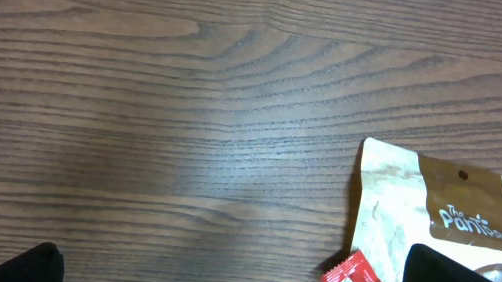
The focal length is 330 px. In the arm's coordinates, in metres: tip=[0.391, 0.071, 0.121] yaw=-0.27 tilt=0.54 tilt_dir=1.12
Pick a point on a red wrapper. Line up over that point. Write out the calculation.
Red wrapper: pixel (351, 281)
Where the gripper would land: (208, 210)
Error right in the image ≈ 0.095 m
Error up in the image ≈ -0.045 m
Image right, in the arm's axes = (cos(yaw), sin(yaw)) = (cos(-0.27), sin(-0.27)) = (0.964, -0.267)
Image up, in the arm's axes = (-sin(yaw), cos(yaw)) = (0.267, 0.964)
Move = error right × image right + error up × image up = 0.095 × (0.964, -0.267) + (-0.045) × (0.267, 0.964) = (0.080, -0.069) m
Target = tip + move = (0.391, 0.071) + (0.080, -0.069) = (0.471, 0.002) m
Length of the move = √(0.080² + (-0.069)²) = 0.106 m
Already lined up (within 0.02 m)? 0.106 ≥ 0.02, so no
